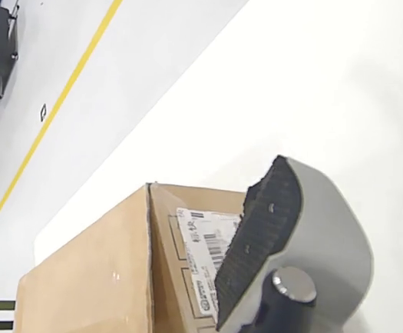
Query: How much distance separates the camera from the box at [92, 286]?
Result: It's 31.6 cm away.
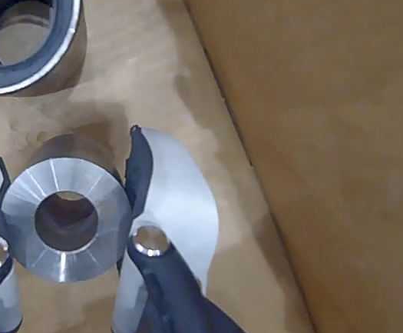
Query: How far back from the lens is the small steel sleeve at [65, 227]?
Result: Depth: 10.7 cm.
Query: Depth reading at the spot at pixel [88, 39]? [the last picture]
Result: Somewhere near 15.6 cm.
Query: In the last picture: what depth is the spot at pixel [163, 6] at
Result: Roughly 16.2 cm.
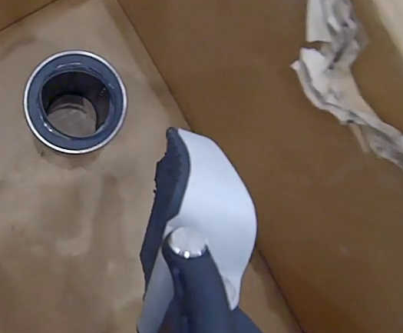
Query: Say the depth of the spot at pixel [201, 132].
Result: 25.1 cm or so.
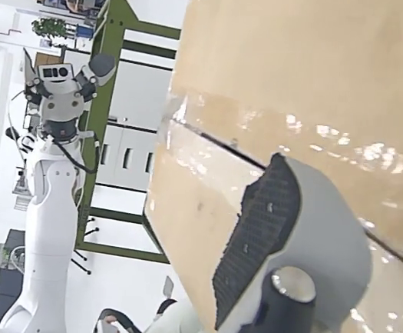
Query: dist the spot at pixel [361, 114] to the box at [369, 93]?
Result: Around 0.9 cm.
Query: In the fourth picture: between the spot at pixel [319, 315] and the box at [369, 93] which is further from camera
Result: It's the box at [369, 93].
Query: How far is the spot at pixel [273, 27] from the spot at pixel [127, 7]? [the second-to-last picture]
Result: Close to 13.1 cm.
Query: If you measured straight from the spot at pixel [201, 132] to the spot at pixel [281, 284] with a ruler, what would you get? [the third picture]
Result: The distance is about 11.9 cm.
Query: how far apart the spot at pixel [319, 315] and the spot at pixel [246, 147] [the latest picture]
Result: roughly 16.3 cm
